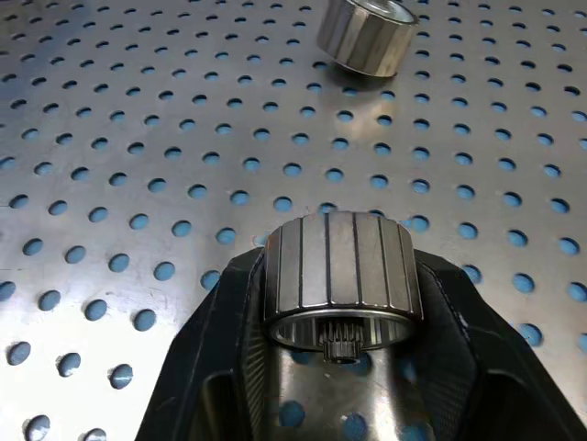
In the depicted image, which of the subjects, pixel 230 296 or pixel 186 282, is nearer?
pixel 230 296

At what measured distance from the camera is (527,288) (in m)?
0.106

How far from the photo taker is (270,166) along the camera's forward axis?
132 mm

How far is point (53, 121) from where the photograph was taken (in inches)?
5.83

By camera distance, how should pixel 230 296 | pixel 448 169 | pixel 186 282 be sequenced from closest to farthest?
pixel 230 296, pixel 186 282, pixel 448 169

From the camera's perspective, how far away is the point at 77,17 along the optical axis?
7.57 inches

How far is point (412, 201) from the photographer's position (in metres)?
0.123

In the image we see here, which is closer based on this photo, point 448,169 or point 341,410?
point 341,410

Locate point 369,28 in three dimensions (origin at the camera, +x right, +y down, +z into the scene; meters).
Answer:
(0.030, -0.072, 0.132)

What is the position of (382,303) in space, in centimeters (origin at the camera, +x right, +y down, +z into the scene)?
(1.9, 1.6, 7.1)

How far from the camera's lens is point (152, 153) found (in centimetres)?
13.7

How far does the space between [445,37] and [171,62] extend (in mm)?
133

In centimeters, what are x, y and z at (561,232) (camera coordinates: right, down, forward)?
(8.9, 0.3, 11.6)

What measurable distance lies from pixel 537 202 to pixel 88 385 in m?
0.149

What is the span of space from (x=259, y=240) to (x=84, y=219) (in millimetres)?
61

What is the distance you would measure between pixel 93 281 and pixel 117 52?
12.3 cm

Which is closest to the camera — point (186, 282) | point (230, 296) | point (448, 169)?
point (230, 296)

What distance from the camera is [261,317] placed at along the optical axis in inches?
3.18

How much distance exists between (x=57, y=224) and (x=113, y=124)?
49 mm

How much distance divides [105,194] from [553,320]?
14.8 centimetres

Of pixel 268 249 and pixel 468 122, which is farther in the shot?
pixel 468 122

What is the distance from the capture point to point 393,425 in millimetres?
88

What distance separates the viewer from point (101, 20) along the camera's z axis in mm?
190
